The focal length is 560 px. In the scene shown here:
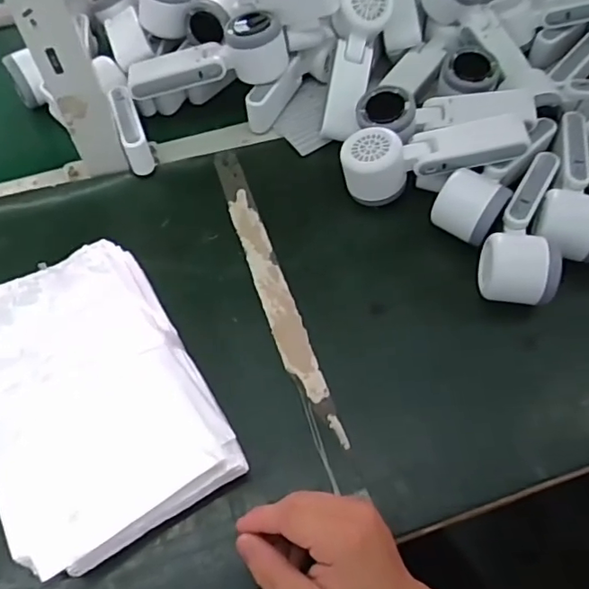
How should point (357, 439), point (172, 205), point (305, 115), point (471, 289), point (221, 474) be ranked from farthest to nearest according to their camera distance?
1. point (305, 115)
2. point (172, 205)
3. point (471, 289)
4. point (357, 439)
5. point (221, 474)

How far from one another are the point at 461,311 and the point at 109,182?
36.3 centimetres

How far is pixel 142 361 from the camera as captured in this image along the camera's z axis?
42.7cm

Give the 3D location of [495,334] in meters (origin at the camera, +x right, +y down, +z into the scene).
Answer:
(0.175, 0.035, 0.486)

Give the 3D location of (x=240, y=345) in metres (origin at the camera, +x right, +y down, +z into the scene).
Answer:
(-0.046, 0.044, 0.476)

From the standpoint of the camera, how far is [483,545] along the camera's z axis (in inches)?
42.40

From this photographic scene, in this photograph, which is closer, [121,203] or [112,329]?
[112,329]

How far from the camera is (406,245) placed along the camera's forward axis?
512 millimetres

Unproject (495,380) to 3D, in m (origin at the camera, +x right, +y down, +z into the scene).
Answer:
(0.174, 0.075, 0.483)

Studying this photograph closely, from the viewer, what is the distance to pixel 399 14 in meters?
0.615

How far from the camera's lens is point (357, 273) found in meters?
0.509

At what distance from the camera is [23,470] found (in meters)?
0.371

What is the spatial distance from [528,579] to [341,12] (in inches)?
40.89

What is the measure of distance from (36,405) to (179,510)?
4.96 inches

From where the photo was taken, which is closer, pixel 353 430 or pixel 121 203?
pixel 353 430

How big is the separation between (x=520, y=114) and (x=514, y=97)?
0.065 ft

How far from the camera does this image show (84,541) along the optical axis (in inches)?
14.18

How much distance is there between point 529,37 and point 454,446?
1.529 ft

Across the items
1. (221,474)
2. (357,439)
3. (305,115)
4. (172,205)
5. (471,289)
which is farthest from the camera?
(305,115)

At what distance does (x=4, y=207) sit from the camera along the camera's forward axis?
0.532 m

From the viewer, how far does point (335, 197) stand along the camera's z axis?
21.70 inches

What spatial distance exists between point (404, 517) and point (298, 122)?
16.20 inches

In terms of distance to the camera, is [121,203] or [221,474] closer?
[221,474]
